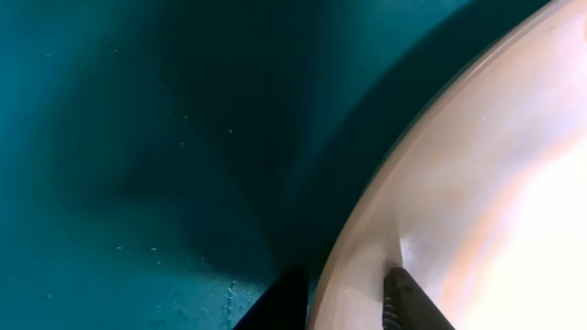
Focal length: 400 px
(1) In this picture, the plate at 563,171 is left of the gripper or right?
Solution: Right, no doubt.
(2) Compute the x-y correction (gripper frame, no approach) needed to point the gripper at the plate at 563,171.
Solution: The gripper should go 53 millimetres right and 26 millimetres up.
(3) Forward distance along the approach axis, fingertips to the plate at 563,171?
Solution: Looks like 11 millimetres.
